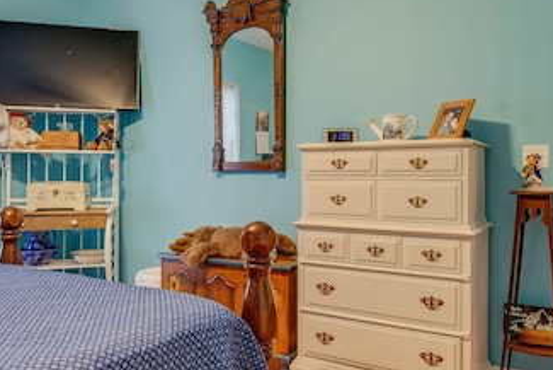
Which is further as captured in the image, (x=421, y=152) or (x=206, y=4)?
(x=206, y=4)

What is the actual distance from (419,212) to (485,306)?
65cm

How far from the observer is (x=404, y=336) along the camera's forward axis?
2192 millimetres

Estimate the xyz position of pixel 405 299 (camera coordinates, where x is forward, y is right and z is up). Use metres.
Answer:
(2.19, 0.60, -0.53)

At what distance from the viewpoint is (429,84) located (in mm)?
2565

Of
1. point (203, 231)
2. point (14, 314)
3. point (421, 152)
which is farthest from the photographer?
point (203, 231)

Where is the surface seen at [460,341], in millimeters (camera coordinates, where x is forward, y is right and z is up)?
(2056, 808, -684)

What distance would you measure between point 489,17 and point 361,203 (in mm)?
1177

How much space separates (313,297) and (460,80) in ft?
4.52

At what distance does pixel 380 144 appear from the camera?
2.24 m

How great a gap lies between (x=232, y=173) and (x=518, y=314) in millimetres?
1928

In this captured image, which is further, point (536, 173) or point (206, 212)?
point (206, 212)

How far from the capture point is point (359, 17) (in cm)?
277

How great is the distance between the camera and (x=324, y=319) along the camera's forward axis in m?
2.43

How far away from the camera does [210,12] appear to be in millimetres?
3312

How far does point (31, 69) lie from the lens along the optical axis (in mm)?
3495

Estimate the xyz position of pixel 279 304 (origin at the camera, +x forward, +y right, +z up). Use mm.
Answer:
(2670, 25, -665)

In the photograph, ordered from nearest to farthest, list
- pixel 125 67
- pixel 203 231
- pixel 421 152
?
pixel 421 152, pixel 203 231, pixel 125 67

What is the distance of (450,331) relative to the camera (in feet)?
6.81

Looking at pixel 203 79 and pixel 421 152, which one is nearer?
pixel 421 152

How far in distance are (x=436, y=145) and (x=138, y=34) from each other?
2.61 metres

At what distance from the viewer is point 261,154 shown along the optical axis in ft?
10.3

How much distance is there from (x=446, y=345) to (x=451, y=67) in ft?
4.65
